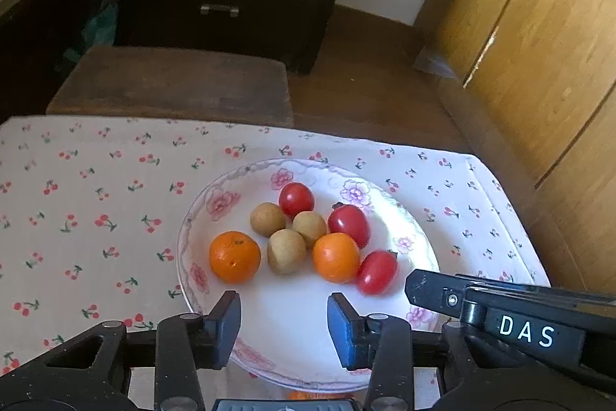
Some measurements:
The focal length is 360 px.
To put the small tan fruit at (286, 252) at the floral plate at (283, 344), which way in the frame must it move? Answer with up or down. Down.
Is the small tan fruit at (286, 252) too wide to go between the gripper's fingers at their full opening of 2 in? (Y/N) N.
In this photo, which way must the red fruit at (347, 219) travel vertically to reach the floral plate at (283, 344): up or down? Down.
